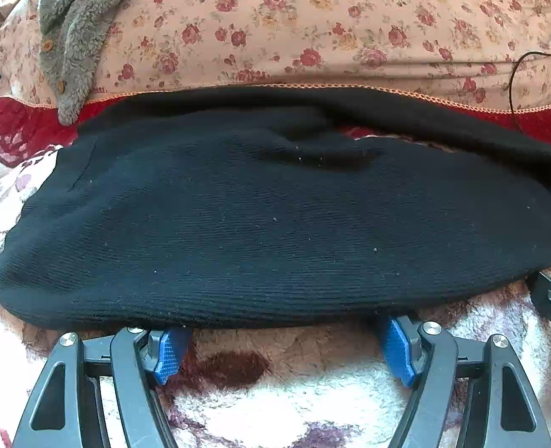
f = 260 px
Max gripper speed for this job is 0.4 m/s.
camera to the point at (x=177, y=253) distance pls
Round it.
11 centimeters from the camera.
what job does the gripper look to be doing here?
It seems to be handling a dark knit garment, maybe to fold or straighten it.
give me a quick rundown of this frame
A dark ribbed piece of clothing is spread over patterned bedding, with two gripper jaws with blue pads at the bottom and a fuzzy gray item with a button at the top left.
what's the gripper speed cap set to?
The gripper speed is capped at 0.4 m/s.
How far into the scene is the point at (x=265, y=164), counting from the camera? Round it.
Approximately 15 centimeters.
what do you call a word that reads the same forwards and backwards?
It's called a palindrome.
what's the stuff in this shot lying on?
a bed-like surface with patterned blankets
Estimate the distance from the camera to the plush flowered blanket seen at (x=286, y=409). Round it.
I'd say 8 centimeters.
